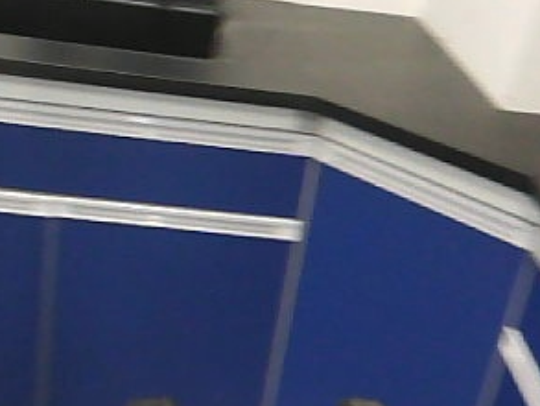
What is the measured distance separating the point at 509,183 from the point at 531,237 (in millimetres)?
71

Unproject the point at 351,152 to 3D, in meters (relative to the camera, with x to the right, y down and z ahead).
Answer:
(0.114, -0.071, 1.289)

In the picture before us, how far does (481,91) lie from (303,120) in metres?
0.301

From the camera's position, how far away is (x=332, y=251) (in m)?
1.355

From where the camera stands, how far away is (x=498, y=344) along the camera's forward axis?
1183 millimetres

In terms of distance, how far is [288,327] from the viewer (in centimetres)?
145.4

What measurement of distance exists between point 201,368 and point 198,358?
19mm

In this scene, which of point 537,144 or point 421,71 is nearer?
point 537,144

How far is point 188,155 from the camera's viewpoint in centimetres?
133.6

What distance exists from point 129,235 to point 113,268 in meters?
0.065

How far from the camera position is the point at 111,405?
4.991 feet

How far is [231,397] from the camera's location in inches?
59.74

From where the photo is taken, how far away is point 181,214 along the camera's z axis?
4.519ft

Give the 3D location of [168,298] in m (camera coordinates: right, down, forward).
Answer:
(-0.162, 0.153, 1.436)

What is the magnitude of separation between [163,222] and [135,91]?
0.691ft

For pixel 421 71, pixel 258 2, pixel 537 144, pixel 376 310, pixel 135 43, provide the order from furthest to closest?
pixel 258 2, pixel 135 43, pixel 421 71, pixel 376 310, pixel 537 144

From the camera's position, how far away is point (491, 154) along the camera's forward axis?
1.158 m

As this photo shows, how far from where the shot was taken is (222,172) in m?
1.347

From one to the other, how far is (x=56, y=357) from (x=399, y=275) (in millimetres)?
593

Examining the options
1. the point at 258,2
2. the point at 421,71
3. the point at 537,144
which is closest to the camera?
the point at 537,144

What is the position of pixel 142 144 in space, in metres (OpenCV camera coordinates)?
(-0.187, -0.084, 1.329)

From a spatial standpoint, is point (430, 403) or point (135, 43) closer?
point (430, 403)
